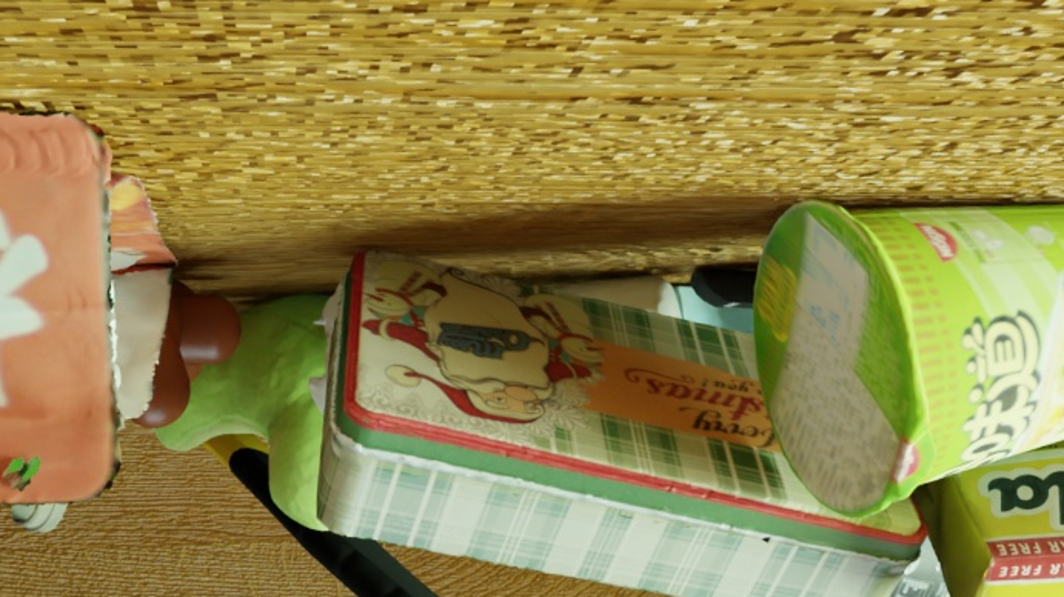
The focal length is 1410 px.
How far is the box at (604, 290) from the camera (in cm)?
60.2
